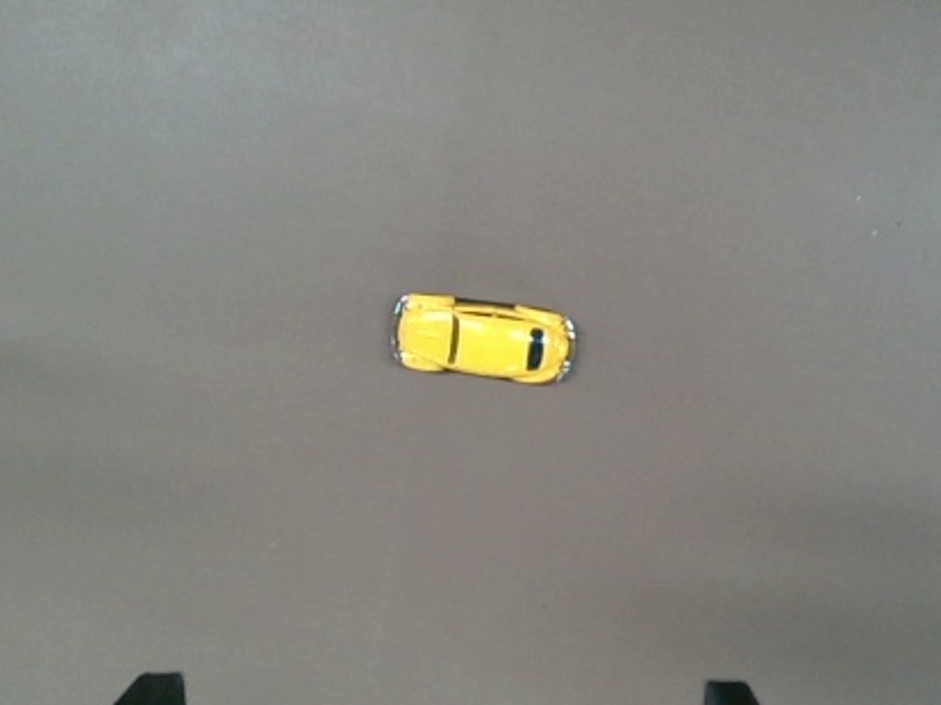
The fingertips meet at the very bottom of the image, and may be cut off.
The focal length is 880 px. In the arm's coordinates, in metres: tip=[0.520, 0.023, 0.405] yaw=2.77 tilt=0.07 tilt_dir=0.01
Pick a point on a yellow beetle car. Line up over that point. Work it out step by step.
Yellow beetle car: pixel (487, 339)
Going straight down, the gripper lands at: (529, 386)
Error right in the image ≈ -0.024 m
Error up in the image ≈ 0.030 m
Image right, in the arm's axes = (cos(yaw), sin(yaw)) = (cos(2.77), sin(2.77)) = (-0.932, 0.363)
Image up, in the arm's axes = (-sin(yaw), cos(yaw)) = (-0.363, -0.932)
Move = error right × image right + error up × image up = -0.024 × (-0.932, 0.363) + 0.030 × (-0.363, -0.932) = (0.011, -0.037) m
Goal = tip + move = (0.520, 0.023) + (0.011, -0.037) = (0.531, -0.014) m
Length of the move = √(0.011² + (-0.037)²) = 0.039 m
Already lined up (within 0.02 m)? 0.039 ≥ 0.02, so no
